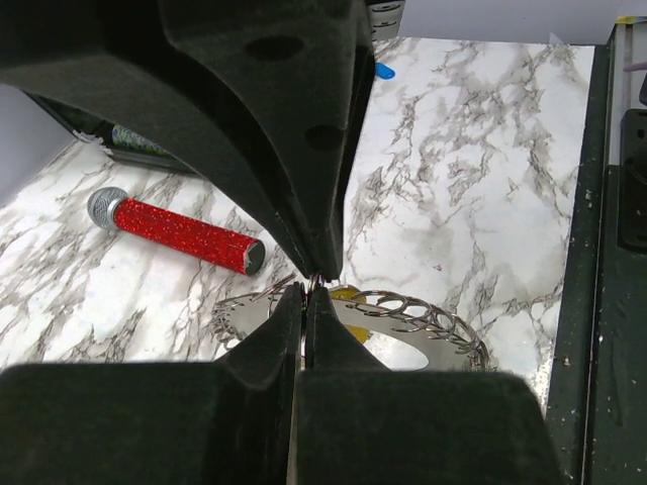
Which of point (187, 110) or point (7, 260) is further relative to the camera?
point (7, 260)

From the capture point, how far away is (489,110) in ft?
1.64

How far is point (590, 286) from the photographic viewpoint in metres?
0.35

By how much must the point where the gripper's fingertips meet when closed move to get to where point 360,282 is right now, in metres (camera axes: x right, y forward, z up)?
(0.040, 0.238, -0.015)

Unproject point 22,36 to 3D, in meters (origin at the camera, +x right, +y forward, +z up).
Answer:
(-0.036, 0.047, 0.025)

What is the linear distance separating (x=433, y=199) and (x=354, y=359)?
14.74 inches

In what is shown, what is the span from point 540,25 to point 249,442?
2.405 ft

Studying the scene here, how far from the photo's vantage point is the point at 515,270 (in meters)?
0.37

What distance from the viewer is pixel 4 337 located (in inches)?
16.57

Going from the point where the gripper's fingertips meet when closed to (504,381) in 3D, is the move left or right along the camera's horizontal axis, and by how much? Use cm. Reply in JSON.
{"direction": "right", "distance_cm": 2.1}

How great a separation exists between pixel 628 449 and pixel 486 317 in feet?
0.42

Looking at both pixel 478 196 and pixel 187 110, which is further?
pixel 478 196

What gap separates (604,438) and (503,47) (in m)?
0.53

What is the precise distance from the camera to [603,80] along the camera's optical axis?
50.0cm

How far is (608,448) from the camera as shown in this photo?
0.28m

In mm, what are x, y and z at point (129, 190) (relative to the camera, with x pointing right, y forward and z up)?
(-264, 529, 76)

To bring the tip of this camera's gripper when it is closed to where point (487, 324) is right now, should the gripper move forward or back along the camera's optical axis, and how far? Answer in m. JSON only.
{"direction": "forward", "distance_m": 0.191}

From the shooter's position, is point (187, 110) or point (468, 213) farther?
point (468, 213)

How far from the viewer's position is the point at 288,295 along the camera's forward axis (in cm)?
13.3

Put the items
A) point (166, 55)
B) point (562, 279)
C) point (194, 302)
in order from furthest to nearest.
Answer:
point (194, 302) > point (562, 279) > point (166, 55)

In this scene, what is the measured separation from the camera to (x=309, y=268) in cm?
14.0

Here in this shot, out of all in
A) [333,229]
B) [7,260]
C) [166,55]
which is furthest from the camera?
[7,260]

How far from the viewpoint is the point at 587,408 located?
0.29 m

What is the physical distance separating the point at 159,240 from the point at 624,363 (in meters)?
0.45

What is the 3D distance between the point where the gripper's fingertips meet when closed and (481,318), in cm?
24.6

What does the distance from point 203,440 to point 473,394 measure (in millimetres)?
24

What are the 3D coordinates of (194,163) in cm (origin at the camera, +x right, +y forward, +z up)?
(-3.0, 9.0, 1.9)
